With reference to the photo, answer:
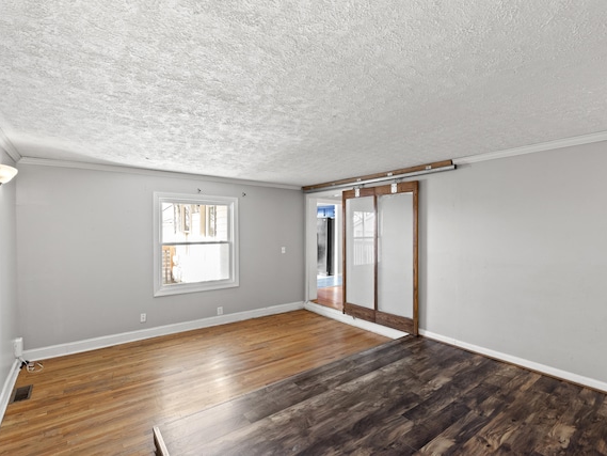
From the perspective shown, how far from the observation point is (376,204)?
468 centimetres

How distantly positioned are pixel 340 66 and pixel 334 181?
145 inches

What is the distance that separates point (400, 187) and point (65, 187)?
4.35 metres

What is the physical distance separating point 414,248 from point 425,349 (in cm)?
127

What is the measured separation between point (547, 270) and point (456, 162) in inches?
60.2

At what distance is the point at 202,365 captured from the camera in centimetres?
357

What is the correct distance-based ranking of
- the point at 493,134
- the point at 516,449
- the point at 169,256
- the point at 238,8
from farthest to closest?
the point at 169,256
the point at 493,134
the point at 516,449
the point at 238,8

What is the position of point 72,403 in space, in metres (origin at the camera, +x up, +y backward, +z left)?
(-1.58, -2.88, 2.08)

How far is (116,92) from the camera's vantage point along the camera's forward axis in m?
1.95

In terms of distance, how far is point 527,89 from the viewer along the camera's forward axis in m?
1.81

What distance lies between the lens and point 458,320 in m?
3.69

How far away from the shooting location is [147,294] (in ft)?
14.8

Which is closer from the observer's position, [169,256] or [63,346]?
[63,346]

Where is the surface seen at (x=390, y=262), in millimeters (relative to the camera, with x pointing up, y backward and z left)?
(-502, -4466, -1293)

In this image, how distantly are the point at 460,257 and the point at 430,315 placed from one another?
0.87 m

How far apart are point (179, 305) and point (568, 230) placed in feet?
16.2

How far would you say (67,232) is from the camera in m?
3.99

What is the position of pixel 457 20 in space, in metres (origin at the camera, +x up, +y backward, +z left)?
(0.84, -1.22, -0.62)

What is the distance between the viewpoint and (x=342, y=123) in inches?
96.1

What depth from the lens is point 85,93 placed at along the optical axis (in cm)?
198

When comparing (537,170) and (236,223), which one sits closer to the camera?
(537,170)

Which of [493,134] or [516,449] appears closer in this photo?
[516,449]

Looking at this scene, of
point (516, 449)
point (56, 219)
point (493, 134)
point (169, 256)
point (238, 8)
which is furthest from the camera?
point (169, 256)
